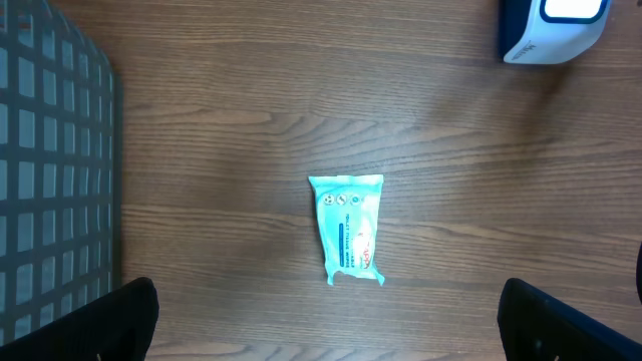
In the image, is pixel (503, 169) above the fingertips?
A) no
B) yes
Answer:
B
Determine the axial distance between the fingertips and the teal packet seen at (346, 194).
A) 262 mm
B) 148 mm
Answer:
A
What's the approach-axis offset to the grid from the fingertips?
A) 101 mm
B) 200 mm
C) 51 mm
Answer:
B
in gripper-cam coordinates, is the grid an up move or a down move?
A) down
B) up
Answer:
B
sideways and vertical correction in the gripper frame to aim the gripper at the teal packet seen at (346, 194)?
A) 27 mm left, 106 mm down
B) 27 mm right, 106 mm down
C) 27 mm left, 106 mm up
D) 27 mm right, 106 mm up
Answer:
B
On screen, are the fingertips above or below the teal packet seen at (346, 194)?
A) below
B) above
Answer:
A
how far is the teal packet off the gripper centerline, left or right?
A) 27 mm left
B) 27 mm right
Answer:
B
